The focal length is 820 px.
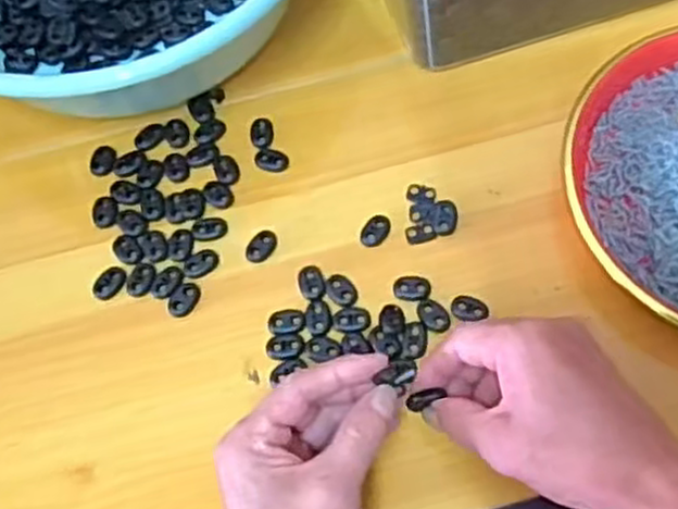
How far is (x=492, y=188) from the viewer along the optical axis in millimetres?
504

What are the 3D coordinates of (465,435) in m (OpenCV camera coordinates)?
(0.062, 0.088, 0.400)

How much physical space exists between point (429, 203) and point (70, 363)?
230 millimetres

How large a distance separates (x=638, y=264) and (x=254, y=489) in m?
0.25

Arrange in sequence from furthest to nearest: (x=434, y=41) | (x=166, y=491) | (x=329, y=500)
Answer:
(x=434, y=41) → (x=166, y=491) → (x=329, y=500)

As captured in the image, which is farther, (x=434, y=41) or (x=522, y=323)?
(x=434, y=41)

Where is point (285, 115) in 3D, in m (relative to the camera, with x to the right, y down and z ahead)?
(-0.035, -0.092, 0.538)

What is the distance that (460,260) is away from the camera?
0.49m

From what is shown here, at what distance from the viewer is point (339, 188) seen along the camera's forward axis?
515 mm

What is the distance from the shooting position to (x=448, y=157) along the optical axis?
517 mm

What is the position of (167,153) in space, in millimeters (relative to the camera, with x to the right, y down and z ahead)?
(-109, -65, 529)

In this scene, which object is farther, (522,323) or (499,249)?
(499,249)

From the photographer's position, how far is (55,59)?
1.821ft

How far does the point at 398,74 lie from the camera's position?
54.7 cm

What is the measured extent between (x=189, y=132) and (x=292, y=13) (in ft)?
0.39

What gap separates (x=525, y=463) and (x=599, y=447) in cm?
3.4

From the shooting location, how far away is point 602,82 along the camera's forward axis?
1.697 ft

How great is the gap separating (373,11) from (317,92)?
0.247 feet

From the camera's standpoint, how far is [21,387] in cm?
46.0

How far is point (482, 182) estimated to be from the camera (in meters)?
0.51

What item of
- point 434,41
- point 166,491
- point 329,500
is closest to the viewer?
point 329,500

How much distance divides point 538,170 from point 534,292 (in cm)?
8.1

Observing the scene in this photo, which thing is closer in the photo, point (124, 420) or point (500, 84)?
point (124, 420)
